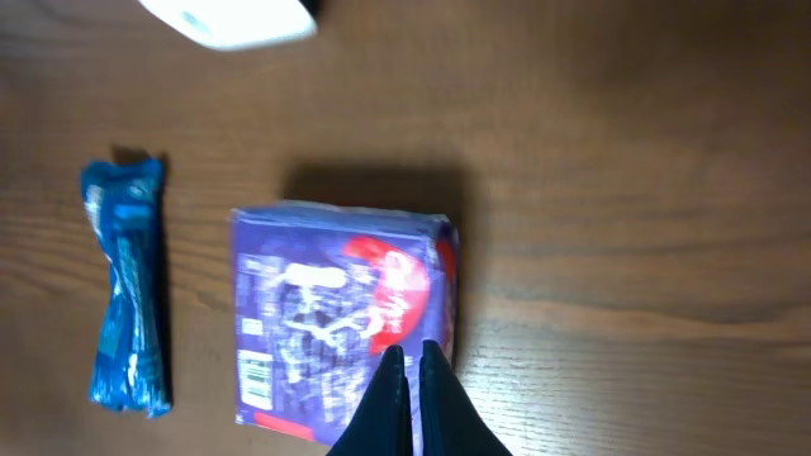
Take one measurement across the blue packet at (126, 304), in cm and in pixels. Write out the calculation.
Real span: about 18.1 cm
Endpoints: (121, 166), (130, 409)
Apparent span = sqrt((130 - 121)^2 + (409 - 166)^2) = 243 px
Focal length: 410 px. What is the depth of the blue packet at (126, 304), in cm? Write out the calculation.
Distance = focal length * real span / apparent span = 410 * 18.1 / 243 = 30.5 cm
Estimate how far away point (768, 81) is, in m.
0.186
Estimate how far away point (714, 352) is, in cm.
20.2
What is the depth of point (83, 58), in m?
0.318
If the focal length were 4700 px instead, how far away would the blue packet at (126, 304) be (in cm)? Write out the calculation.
Distance = focal length * real span / apparent span = 4700 * 18.1 / 243 = 350.1 cm
